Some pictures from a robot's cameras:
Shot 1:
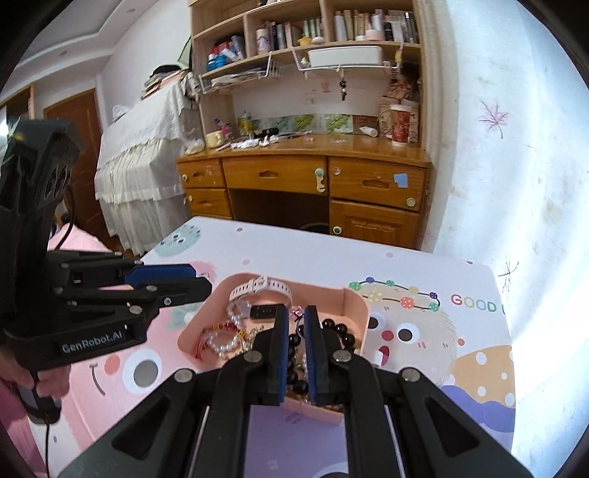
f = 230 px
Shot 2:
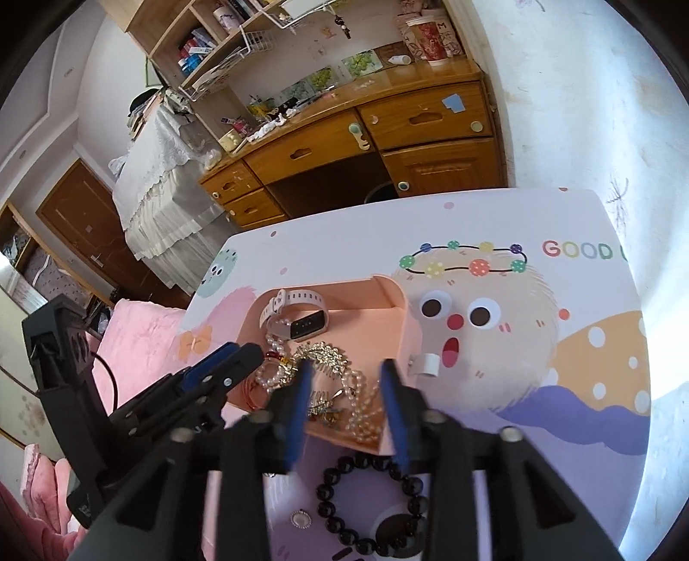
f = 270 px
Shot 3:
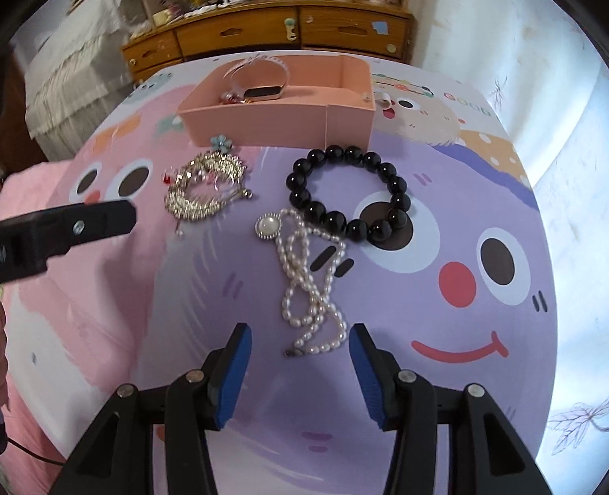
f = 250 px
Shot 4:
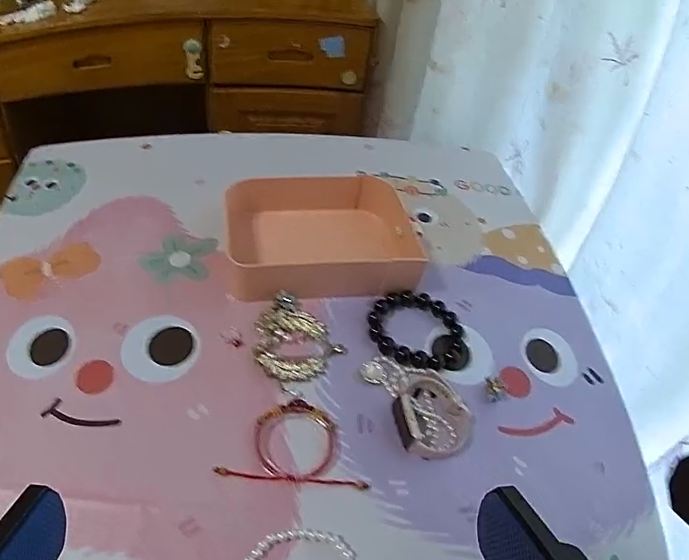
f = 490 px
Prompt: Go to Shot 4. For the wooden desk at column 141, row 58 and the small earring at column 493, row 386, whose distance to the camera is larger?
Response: wooden desk

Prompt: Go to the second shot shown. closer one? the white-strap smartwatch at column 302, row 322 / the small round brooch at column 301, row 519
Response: small round brooch

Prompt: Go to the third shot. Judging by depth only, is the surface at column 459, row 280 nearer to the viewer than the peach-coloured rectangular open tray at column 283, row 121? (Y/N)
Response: Y.

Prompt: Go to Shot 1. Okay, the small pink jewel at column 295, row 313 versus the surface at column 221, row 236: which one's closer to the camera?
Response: small pink jewel at column 295, row 313

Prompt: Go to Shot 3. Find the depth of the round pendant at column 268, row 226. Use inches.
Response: 6.6

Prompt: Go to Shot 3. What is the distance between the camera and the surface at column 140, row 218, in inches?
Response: 7.3

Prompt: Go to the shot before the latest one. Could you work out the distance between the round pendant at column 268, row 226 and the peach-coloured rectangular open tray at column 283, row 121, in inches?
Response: 3.6

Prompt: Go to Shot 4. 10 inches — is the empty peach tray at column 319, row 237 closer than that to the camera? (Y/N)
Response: N.

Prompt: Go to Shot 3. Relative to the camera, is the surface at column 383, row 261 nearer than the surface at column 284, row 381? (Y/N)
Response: N.

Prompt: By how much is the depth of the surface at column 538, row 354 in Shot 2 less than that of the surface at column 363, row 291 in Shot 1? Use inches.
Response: 5.3

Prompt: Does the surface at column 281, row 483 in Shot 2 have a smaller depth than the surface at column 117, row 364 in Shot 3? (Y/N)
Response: N.

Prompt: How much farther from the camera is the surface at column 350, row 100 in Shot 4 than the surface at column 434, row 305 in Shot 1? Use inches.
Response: 31.8

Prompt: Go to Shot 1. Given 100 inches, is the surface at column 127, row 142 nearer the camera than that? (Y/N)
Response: Y.

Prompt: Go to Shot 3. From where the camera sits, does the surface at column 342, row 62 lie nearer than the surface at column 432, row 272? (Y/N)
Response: N.

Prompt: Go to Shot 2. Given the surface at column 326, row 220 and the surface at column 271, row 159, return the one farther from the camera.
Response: surface at column 271, row 159

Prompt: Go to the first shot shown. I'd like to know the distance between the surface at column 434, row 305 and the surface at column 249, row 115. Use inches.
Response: 57.4

